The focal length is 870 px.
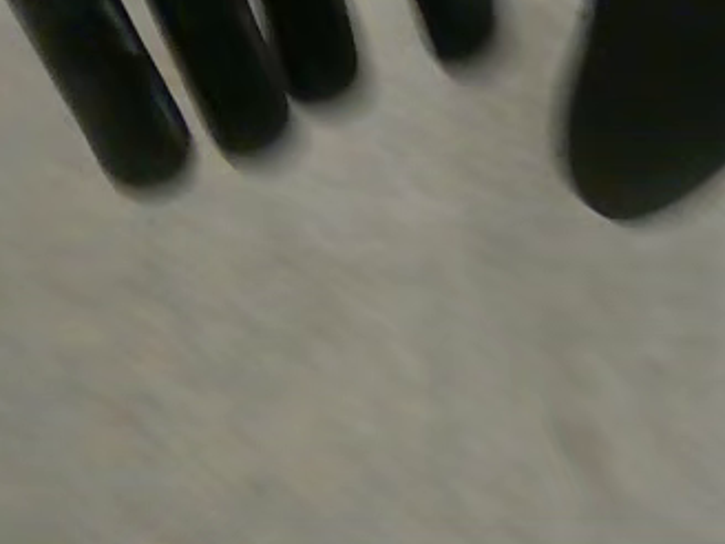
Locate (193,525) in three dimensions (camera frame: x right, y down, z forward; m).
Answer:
(-0.120, 0.180, 0.642)

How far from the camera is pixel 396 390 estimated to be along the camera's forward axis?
65.0cm

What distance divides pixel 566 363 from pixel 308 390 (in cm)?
19.5

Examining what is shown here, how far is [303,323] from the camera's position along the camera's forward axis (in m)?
0.65

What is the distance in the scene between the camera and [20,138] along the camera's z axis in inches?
24.75

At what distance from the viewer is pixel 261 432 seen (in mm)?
644

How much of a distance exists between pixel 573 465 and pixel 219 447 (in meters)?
0.26

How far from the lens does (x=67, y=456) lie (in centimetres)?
63.6

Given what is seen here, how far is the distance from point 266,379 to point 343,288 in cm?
8.6

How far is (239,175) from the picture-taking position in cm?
63.9

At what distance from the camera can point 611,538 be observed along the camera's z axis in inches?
26.07

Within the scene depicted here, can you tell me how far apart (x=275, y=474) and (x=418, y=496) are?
10.7 centimetres

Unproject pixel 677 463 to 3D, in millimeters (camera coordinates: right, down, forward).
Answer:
(241, 146, 665)

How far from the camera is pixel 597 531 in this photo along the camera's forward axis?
66.2 centimetres

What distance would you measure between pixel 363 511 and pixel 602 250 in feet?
0.87

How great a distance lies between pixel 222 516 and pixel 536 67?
15.98 inches

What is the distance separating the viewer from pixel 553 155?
0.65 meters

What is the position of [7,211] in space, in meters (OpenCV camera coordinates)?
(-0.254, -0.044, 0.629)
